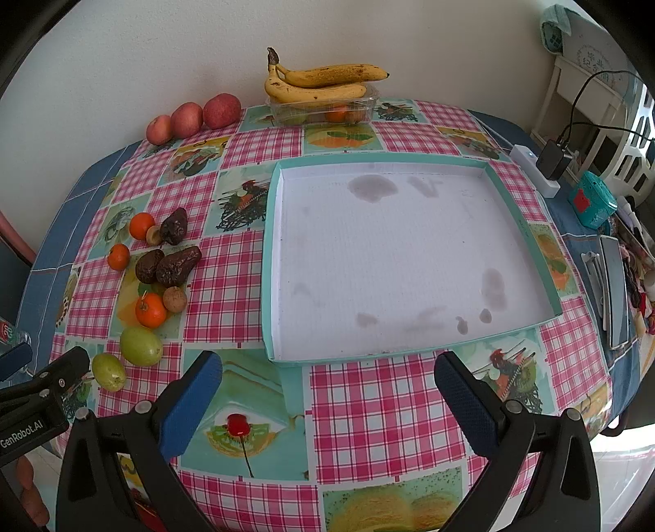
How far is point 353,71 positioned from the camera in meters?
0.315

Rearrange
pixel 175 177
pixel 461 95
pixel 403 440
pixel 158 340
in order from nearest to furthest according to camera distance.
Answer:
pixel 403 440 < pixel 158 340 < pixel 175 177 < pixel 461 95

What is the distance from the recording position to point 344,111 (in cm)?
33.8

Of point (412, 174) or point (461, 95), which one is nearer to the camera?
point (412, 174)

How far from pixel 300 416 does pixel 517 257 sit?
28.9 cm

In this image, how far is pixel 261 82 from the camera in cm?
40.0

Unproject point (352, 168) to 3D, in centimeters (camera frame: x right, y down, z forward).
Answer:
(3.3, -14.2, 29.4)

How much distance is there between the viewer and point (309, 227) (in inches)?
10.33

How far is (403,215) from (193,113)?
17.73 inches

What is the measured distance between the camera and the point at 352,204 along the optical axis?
0.276m

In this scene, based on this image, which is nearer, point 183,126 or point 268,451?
point 268,451

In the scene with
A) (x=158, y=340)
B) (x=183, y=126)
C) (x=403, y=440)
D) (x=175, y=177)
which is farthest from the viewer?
(x=183, y=126)

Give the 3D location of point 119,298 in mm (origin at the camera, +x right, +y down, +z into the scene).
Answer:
(-259, 21, 236)

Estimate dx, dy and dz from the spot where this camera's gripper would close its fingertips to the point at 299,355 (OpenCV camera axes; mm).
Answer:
(-23, 25, 74)

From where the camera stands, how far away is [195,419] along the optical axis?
0.073 m

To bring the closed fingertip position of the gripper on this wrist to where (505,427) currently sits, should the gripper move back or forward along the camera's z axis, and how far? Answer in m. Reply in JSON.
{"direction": "back", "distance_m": 0.077}

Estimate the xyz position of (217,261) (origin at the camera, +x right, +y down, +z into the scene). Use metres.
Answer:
(-0.116, -0.021, 0.252)

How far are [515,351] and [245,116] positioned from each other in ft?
1.952

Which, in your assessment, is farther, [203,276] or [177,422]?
[203,276]

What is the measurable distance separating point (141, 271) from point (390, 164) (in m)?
0.323

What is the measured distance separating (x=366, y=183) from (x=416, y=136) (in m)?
0.162

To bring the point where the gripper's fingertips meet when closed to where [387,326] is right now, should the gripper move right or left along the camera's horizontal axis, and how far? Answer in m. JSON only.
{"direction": "right", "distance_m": 0.052}

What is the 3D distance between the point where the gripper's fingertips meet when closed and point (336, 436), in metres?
0.094

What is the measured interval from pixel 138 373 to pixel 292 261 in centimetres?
20.4

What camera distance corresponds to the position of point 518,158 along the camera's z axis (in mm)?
326

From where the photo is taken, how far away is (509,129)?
16.07 inches

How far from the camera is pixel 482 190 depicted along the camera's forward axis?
0.287 meters
